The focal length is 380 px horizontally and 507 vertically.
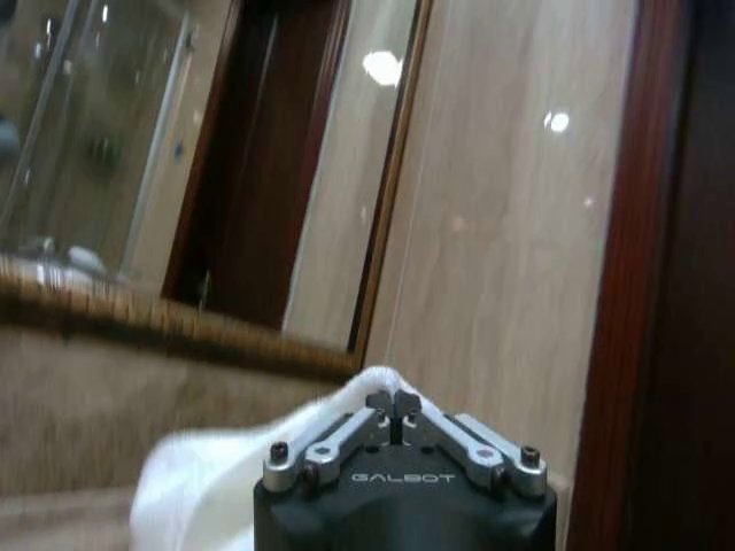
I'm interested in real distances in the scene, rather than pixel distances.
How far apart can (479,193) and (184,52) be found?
5.268 ft

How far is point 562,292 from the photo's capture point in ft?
1.998

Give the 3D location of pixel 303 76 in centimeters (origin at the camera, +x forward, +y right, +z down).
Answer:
(128.3, -23.2, -52.8)

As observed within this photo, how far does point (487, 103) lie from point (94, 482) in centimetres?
78.0

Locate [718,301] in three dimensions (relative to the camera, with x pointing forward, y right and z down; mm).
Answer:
(548, 512, 22)

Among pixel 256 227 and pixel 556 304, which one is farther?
pixel 256 227

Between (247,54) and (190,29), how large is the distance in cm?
48.1

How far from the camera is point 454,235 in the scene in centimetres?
74.7

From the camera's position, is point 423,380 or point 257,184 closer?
point 423,380

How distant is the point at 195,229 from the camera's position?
4.599 ft

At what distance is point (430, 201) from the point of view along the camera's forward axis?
797mm

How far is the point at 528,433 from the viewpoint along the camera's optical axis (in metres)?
0.587

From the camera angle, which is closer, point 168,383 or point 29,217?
point 168,383

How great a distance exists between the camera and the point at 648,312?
515 millimetres

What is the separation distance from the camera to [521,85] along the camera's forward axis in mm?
726

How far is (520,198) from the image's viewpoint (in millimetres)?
686

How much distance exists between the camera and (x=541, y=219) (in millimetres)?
655

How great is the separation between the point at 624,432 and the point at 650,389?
11.8 cm

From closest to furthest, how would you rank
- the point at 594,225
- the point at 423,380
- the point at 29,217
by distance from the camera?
the point at 594,225
the point at 423,380
the point at 29,217

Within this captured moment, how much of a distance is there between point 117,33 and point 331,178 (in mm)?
1319

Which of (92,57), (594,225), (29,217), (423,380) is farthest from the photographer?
(92,57)

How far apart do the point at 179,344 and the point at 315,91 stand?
36.57 inches

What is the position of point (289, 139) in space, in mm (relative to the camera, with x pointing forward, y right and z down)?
(1269, -276, -361)
